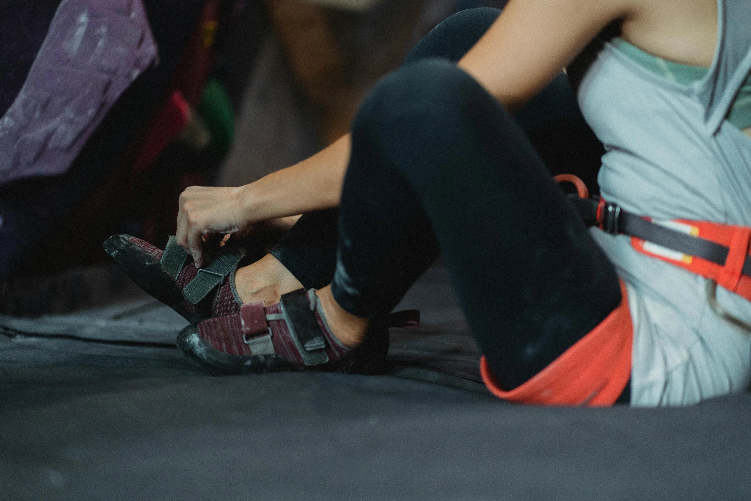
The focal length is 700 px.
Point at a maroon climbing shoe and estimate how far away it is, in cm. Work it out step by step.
Location: (283, 340)
Endpoints: (177, 340), (416, 324)
Apparent size = √((416 - 177)² + (340 - 324)²) = 240 px
Real size ≈ 27.6 cm
Depth = focal length · real size / apparent size = 700 · 27.6 / 240 = 80.5 cm
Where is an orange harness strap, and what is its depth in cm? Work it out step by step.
Location: (580, 367)
Endpoints: (504, 399), (631, 342)
Apparent size = √((631 - 504)² + (399 - 342)²) = 139 px
Real size ≈ 12.4 cm
Depth = focal length · real size / apparent size = 700 · 12.4 / 139 = 62.4 cm
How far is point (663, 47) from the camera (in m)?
0.623
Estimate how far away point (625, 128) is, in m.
0.650
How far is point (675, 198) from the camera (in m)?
0.635
